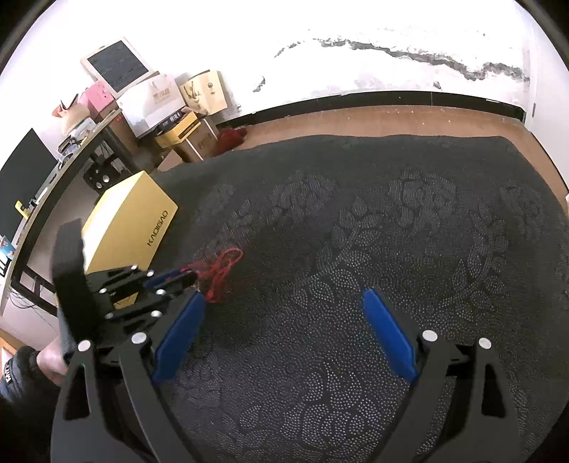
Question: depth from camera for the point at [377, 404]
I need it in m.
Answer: About 0.129 metres.

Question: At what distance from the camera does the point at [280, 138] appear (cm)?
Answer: About 131.9 centimetres.

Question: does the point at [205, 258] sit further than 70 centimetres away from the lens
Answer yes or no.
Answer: No.

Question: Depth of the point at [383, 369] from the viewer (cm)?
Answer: About 14.5 centimetres.

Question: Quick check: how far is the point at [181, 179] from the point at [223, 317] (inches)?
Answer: About 15.1 inches.

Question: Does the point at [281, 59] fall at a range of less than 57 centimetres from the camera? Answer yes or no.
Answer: No.

